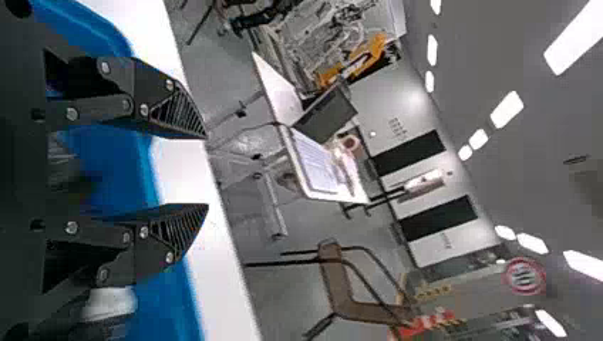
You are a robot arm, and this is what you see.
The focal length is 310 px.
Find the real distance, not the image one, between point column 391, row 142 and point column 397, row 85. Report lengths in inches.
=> 60.2 inches
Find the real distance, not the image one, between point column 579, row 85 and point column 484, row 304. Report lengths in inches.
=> 213.9 inches
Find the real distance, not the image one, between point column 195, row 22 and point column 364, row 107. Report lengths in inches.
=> 258.9 inches
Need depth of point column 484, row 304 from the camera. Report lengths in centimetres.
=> 660.7 centimetres
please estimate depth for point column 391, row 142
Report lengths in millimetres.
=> 8447 millimetres
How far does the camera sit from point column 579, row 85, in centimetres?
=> 285.6 centimetres
